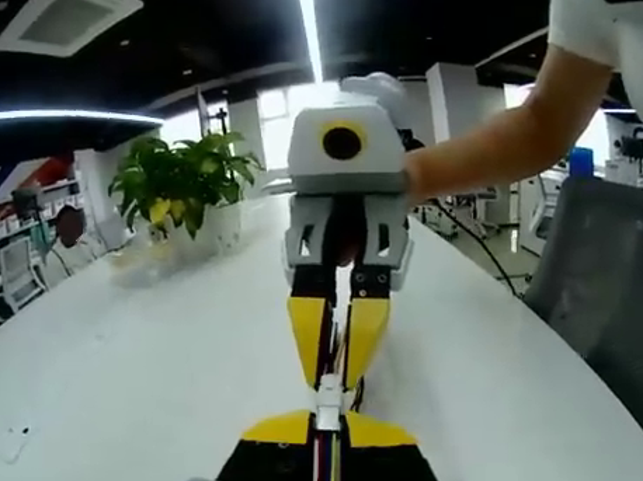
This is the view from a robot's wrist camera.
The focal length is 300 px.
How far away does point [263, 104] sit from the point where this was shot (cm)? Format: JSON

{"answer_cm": 550.9}

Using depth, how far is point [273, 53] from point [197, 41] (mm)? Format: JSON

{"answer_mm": 1446}

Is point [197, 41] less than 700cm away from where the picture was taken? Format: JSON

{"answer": true}

